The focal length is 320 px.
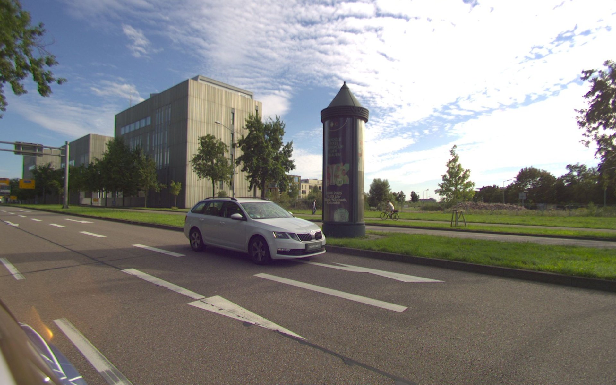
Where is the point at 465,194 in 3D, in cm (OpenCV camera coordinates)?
(1063, 18, 2096)

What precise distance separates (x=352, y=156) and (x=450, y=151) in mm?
13469

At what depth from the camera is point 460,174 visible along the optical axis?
811 inches

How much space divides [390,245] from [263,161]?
2695 cm

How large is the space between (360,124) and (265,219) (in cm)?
518

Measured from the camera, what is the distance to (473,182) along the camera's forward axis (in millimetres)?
20439

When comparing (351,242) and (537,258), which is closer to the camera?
(537,258)

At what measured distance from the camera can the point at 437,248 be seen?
7.94 metres

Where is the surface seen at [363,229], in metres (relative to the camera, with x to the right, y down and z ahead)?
(2.00, 1.25, 10.74)

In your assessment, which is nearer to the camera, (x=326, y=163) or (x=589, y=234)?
(x=326, y=163)

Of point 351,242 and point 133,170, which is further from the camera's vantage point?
point 133,170

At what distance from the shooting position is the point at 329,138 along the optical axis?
11.0 m

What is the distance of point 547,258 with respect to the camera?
6.83 metres

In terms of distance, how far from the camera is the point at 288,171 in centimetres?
3325

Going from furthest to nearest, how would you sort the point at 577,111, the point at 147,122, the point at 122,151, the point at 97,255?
the point at 147,122
the point at 122,151
the point at 577,111
the point at 97,255

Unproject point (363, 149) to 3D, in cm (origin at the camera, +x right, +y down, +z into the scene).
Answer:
(208, -143, 1108)

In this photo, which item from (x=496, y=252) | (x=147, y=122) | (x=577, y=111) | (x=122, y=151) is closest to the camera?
(x=496, y=252)

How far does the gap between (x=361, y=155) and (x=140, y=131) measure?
75.0 meters

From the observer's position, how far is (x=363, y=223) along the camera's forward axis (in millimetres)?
10754

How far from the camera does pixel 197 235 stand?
867 centimetres

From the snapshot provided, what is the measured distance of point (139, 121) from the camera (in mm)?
73940

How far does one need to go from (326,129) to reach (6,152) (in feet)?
115

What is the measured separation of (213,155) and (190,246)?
3182cm
